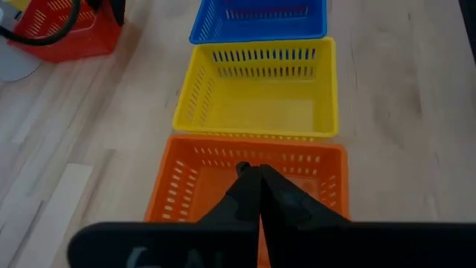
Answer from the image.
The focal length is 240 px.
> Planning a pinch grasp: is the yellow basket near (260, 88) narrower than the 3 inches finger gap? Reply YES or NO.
NO
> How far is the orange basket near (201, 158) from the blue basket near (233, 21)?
Best guess: 8.9 inches.
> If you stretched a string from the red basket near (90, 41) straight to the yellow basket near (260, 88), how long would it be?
roughly 11.2 inches
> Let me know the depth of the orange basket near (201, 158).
The orange basket near (201, 158) sits about 9.9 inches away.
